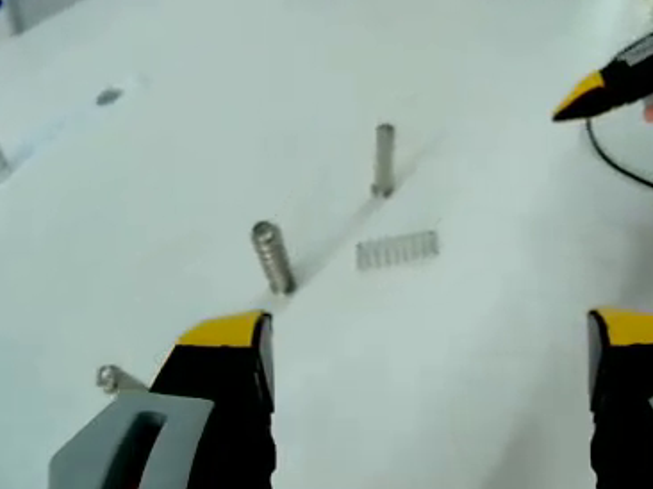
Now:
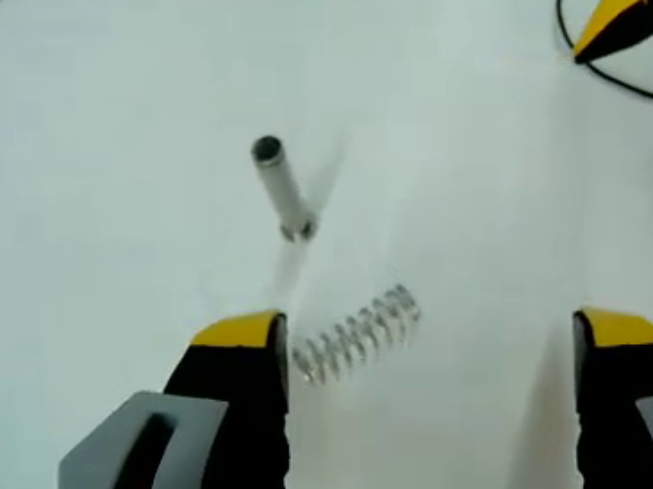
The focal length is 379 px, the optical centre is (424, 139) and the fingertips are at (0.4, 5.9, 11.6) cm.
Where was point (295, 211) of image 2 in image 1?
[385, 177]
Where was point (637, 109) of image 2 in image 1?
[627, 189]
